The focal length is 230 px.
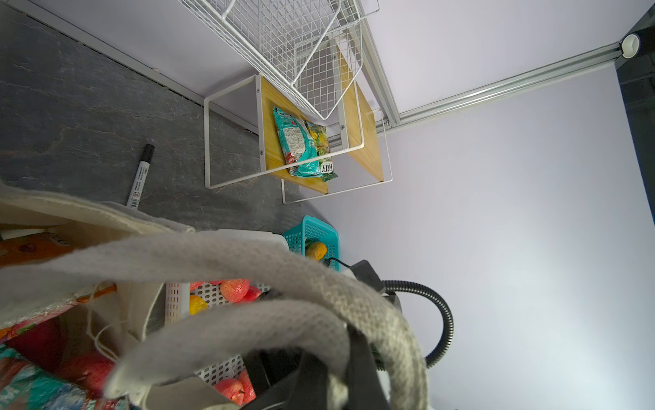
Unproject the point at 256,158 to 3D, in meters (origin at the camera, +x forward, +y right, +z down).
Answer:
(0.680, -0.221, -0.122)

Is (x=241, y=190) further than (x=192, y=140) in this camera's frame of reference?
Yes

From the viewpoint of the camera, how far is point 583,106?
62.1cm

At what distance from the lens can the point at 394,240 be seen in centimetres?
80.2

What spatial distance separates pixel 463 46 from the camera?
0.521 metres

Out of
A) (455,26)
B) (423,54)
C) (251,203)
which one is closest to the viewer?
(455,26)

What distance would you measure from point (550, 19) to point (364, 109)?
0.412 meters

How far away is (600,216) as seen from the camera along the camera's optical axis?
23.52 inches

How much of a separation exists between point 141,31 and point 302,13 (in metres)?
0.273

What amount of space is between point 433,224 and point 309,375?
77.1cm

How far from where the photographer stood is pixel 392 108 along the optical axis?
0.674 m

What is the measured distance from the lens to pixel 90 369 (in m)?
0.225

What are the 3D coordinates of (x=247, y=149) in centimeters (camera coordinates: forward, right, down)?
(65.1, -23.6, -14.0)

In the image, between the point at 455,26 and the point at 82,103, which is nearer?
the point at 82,103

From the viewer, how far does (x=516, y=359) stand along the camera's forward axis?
0.653 m

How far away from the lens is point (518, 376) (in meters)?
0.649

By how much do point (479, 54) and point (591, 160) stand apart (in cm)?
41.1

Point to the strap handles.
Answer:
[212,255]
